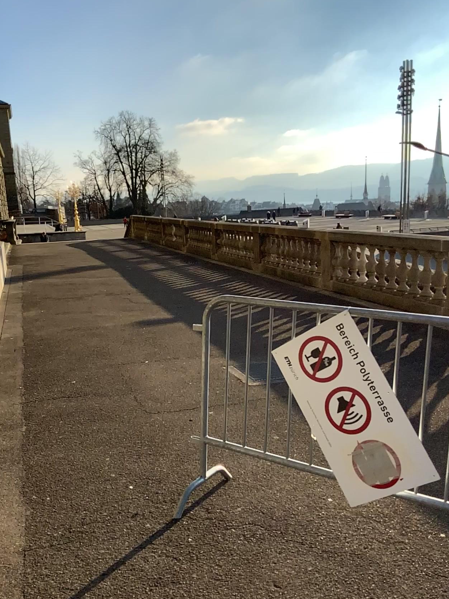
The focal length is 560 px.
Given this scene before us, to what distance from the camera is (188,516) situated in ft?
9.45

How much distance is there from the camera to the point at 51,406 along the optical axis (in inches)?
174

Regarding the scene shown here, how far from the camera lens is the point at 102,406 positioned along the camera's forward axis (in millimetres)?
4447

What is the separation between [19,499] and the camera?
3.03 meters

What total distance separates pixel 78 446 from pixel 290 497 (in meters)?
1.48

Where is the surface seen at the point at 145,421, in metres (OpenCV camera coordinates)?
(-0.58, 0.91, 4.14)

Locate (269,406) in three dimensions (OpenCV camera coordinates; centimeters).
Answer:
(34, 83, 434)

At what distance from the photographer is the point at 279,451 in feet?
12.1

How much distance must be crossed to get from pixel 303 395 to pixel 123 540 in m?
1.11

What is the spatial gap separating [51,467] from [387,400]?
2.08m

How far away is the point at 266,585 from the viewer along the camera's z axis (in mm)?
2368

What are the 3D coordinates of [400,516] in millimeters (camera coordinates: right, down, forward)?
(896, 1107, 2874)

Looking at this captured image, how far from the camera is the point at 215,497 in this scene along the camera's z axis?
10.1ft

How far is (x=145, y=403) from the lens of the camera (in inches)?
178

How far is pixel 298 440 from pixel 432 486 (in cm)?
135

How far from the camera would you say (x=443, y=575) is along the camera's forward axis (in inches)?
96.3
